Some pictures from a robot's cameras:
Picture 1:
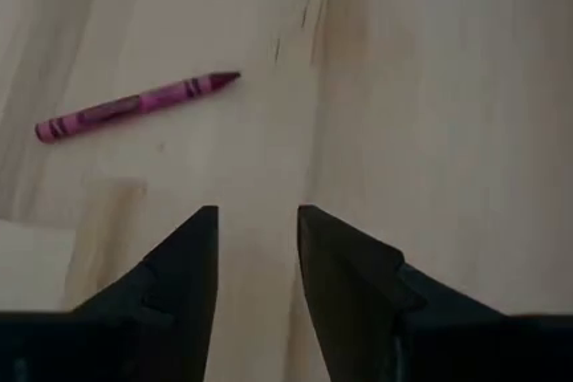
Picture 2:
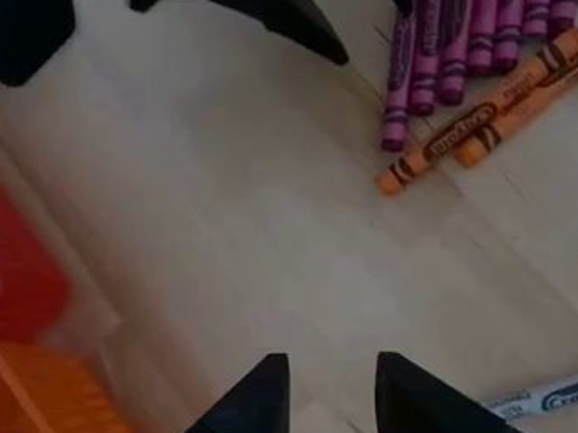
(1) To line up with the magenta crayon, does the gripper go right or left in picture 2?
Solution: Right
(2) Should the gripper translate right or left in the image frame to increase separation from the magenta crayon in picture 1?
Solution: Right
